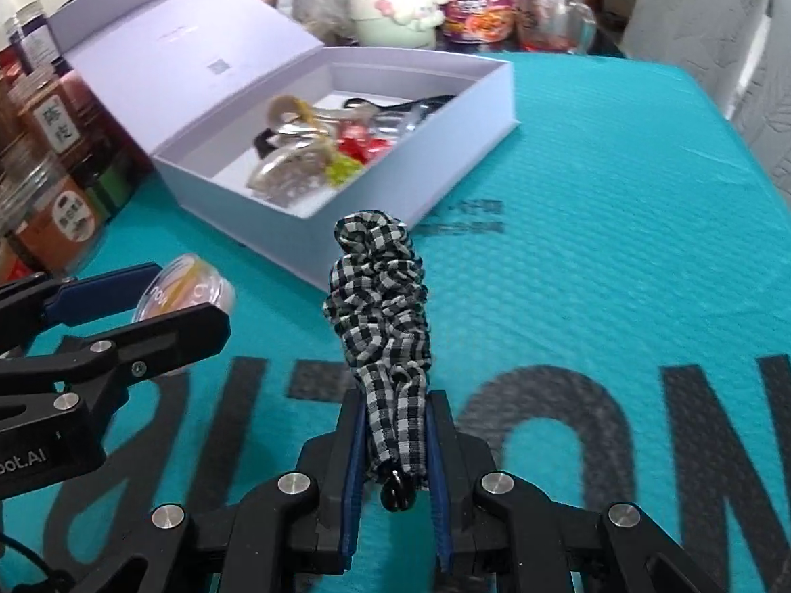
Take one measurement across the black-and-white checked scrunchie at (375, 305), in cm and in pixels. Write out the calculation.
Physical size ≈ 2.5 cm
Opposite edges: (344, 351), (429, 346)
Size in the image = √((429 − 344)² + (351 − 346)²) = 85 px
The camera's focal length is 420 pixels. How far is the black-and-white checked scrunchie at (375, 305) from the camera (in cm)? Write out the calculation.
Depth = focal length × physical size / size in the image = 420 × 2.5 / 85 = 12.4 cm
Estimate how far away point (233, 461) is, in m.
0.180
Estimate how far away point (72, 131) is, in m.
0.314
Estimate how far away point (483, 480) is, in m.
0.077
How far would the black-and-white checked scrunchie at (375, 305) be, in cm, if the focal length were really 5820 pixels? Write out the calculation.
Depth = focal length × physical size / size in the image = 5820 × 2.5 / 85 = 171.2 cm
